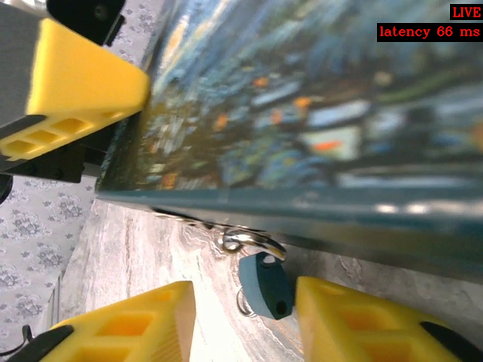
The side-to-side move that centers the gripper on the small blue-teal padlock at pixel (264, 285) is 0.7 centimetres right.
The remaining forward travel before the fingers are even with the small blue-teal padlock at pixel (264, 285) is 1.1 centimetres.
